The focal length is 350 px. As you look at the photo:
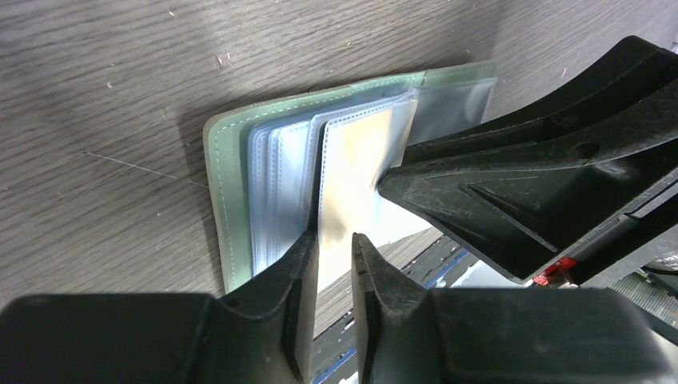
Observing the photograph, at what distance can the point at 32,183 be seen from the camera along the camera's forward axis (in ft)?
0.28

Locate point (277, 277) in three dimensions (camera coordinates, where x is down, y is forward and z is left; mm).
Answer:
(22, 90, 16)

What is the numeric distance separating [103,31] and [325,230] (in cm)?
10.8

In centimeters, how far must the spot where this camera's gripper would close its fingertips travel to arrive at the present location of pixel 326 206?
1.3

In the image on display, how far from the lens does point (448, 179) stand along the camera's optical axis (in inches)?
5.72

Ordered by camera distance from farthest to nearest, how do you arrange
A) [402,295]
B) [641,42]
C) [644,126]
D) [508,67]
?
[508,67]
[641,42]
[644,126]
[402,295]

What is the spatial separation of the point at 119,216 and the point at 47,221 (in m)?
0.02

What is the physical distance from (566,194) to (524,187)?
1.7 centimetres

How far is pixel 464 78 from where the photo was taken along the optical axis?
180mm

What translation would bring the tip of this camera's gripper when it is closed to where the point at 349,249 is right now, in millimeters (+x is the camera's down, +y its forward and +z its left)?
(11, 34, -8)

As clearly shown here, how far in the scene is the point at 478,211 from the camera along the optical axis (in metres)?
0.15

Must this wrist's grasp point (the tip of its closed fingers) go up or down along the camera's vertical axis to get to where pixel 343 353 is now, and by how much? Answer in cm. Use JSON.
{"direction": "down", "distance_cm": 11.2}

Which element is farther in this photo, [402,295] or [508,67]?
[508,67]

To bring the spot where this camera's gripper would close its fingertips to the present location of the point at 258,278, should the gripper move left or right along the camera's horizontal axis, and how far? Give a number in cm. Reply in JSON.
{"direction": "left", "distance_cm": 1.8}

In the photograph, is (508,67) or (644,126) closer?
(644,126)

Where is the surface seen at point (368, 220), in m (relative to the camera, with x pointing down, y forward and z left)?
(0.014, 0.180, -0.016)

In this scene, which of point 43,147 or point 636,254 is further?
point 636,254

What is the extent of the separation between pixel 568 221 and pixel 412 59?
0.10 meters

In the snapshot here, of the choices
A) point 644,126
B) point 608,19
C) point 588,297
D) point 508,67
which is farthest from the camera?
point 608,19

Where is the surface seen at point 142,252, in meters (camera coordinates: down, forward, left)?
(0.019, 0.115, 0.066)

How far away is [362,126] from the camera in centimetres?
14.1

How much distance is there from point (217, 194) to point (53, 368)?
92mm

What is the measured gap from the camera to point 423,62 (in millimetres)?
158

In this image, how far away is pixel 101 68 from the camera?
8.2 centimetres

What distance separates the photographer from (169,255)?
12.3 cm

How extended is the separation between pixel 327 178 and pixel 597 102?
117 millimetres

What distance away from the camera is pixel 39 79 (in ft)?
0.25
